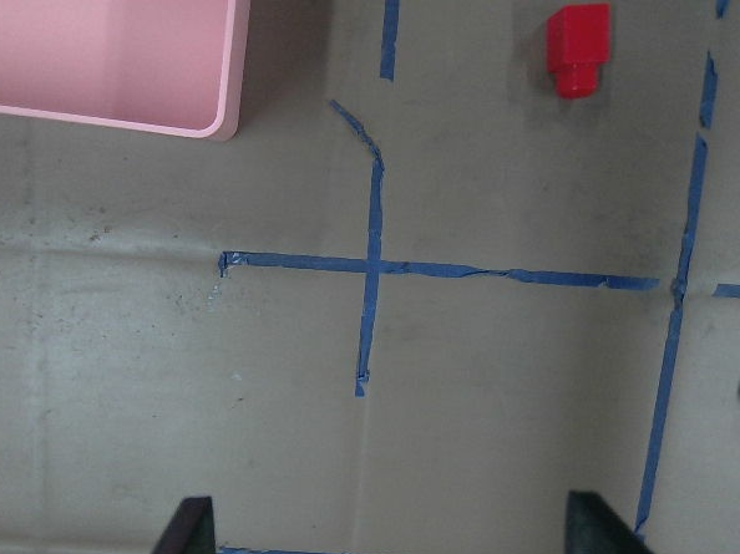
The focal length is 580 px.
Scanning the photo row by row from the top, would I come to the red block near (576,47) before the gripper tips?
yes

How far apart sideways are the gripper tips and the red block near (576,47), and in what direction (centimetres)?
14.2 centimetres right

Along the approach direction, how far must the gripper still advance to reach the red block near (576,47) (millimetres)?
249 millimetres

